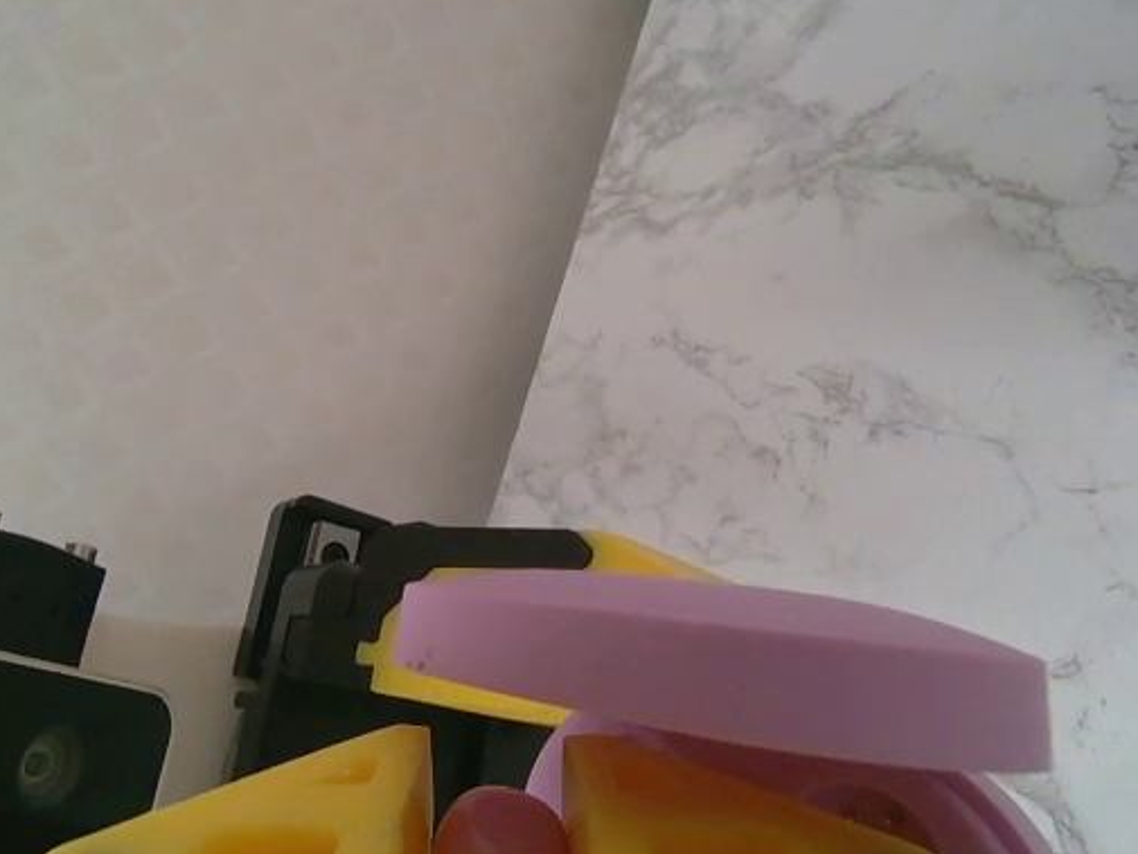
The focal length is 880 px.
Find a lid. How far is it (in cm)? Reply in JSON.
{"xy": [825, 677], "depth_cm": 5.8}
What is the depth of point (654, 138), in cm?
67.2
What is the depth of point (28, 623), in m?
0.120
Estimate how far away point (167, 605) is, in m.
0.690
